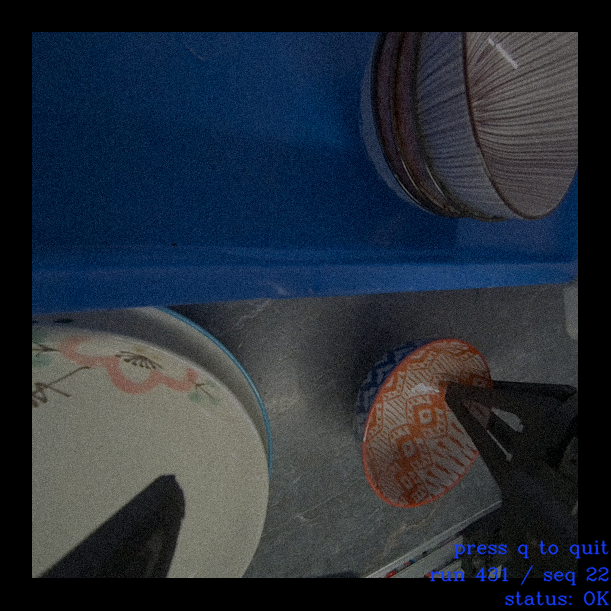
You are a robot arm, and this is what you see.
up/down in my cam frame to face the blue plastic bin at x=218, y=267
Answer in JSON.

{"answer": "up"}

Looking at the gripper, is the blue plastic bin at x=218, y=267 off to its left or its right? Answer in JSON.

{"answer": "left"}

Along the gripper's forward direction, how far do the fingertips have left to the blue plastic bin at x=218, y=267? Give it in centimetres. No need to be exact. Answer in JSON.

{"answer_cm": 4}

